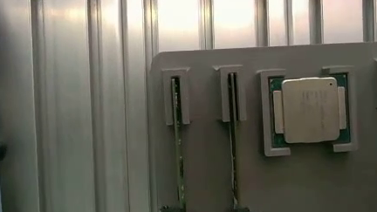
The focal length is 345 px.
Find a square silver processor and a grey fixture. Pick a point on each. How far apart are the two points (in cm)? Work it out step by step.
Square silver processor: pixel (311, 109), depth ≈ 22.9 cm
Grey fixture: pixel (298, 203), depth ≈ 24.3 cm
Gap across the image ≈ 6.6 cm
Depth gap = 24.3 − 22.9 = 1.4 cm
Straight-line distance = √(gap across the image² + depth gap²) = √(6.6² + 1.4²) = 6.7 cm
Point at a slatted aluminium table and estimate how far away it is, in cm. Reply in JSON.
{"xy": [89, 116], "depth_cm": 24.5}
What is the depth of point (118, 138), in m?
0.25
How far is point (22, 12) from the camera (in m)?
0.24
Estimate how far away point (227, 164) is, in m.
0.24
